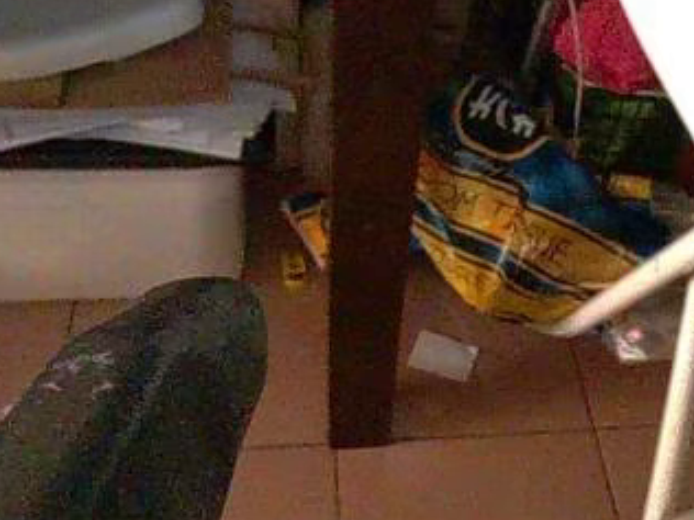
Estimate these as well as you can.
Straight-line distance, the surface at [247, 297] to the surface at [286, 297]: 93.3 centimetres.
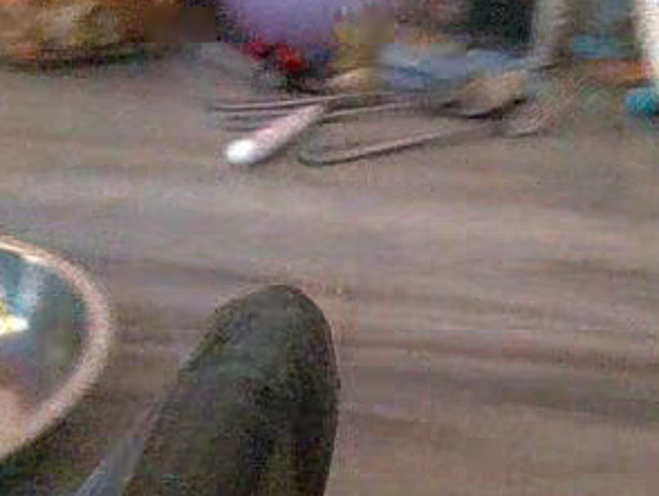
Straight-line distance, the surface at [10, 180] to the surface at [530, 97]: 31.0 centimetres.
